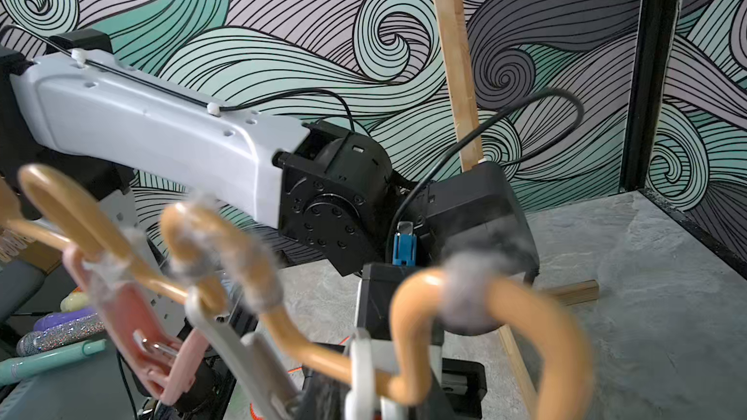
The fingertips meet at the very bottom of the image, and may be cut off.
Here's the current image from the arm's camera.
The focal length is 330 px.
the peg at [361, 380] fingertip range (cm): 1.8
